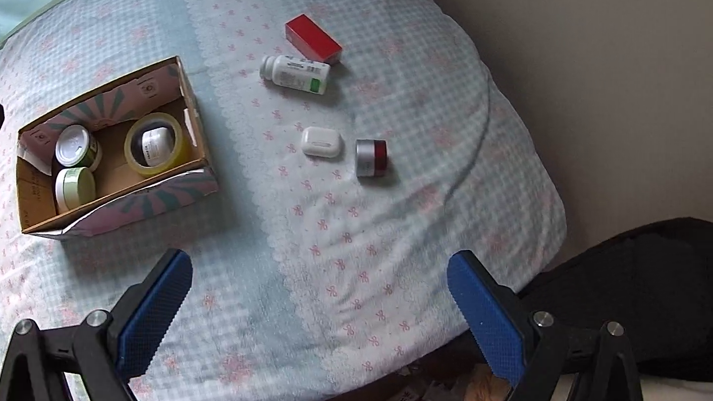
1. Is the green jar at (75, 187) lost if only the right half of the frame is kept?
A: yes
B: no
A
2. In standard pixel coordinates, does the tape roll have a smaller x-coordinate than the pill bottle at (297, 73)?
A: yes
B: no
A
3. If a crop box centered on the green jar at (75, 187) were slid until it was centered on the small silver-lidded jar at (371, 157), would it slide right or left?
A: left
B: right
B
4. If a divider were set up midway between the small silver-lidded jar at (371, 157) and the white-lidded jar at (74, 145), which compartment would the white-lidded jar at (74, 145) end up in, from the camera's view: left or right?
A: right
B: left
B
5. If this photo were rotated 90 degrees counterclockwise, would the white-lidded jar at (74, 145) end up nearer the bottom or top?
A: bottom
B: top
A
